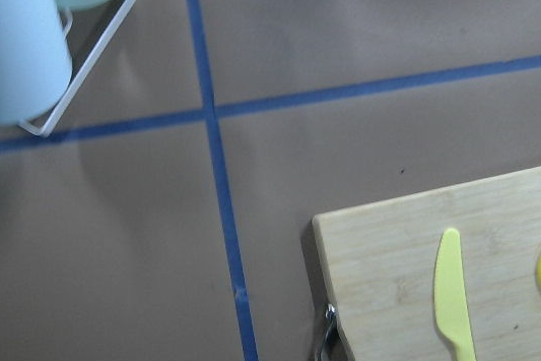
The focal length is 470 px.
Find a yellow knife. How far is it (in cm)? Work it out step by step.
Position in the image: (451, 304)
Endpoints: (439, 327), (469, 322)
Span in pixels = √((469 - 439)² + (327 - 322)²) = 30 px
Physical span ≈ 2.2 cm
Distance = focal length · physical span / span in pixels = 470 · 2.2 / 30 = 34.5 cm
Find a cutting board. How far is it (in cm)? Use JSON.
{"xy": [378, 248], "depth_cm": 33.4}
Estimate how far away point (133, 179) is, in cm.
34.9
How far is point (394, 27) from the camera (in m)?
0.368
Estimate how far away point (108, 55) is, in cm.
35.8
